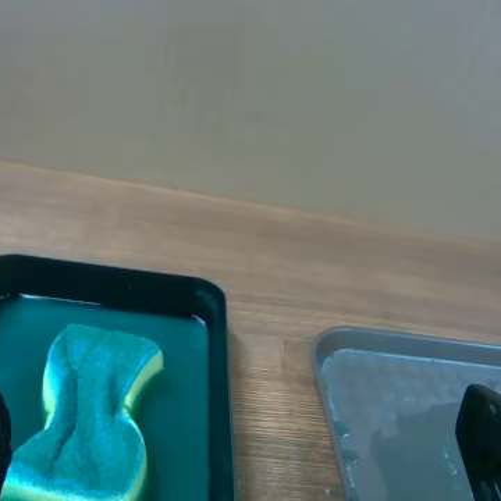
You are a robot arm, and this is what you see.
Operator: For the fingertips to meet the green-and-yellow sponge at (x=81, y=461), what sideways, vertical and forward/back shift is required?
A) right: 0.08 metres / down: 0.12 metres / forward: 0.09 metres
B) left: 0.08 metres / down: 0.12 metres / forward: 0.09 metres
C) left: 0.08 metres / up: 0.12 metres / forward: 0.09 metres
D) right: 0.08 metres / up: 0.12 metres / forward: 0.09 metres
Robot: B) left: 0.08 metres / down: 0.12 metres / forward: 0.09 metres
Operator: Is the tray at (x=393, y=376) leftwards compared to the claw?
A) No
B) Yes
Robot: A) No
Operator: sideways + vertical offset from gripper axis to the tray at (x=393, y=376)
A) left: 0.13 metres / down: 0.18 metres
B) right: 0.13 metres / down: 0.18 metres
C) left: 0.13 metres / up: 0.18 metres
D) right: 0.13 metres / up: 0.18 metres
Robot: B) right: 0.13 metres / down: 0.18 metres
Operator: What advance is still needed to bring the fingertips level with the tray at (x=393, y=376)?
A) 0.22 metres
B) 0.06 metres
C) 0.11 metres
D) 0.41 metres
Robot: A) 0.22 metres
